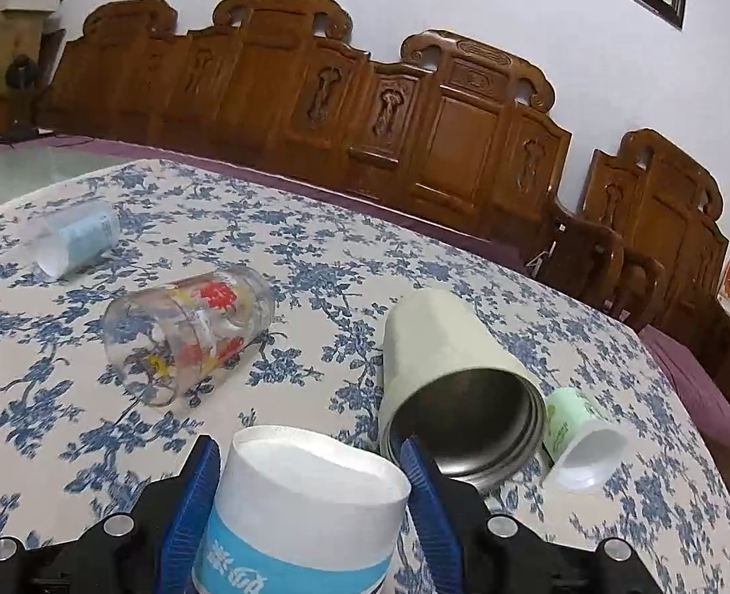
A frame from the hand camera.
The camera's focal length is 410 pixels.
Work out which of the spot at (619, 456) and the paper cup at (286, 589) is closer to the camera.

The paper cup at (286, 589) is closer.

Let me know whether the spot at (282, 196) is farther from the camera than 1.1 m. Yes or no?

No

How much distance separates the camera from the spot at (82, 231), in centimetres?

Roughly 28.5 cm from the viewpoint.

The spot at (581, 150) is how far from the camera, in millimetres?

It's roughly 1222 mm from the lens.

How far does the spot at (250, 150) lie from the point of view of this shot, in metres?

The camera is 1.294 m from the spot at (250, 150).

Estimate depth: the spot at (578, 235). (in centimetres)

I'd say 90.6 cm.

